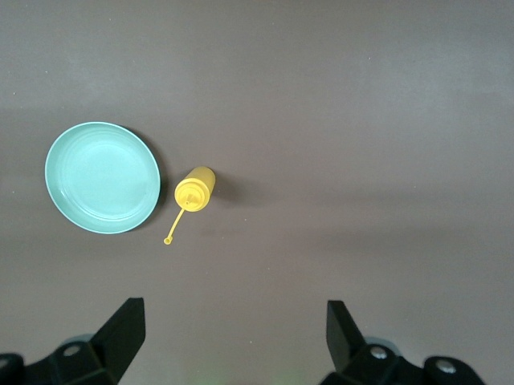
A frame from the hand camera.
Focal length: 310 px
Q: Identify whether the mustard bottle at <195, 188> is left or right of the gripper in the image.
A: left
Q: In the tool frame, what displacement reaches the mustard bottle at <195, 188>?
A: left 72 mm, up 37 mm, forward 260 mm
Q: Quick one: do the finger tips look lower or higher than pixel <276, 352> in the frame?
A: higher
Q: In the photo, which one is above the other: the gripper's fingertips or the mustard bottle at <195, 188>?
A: the mustard bottle at <195, 188>
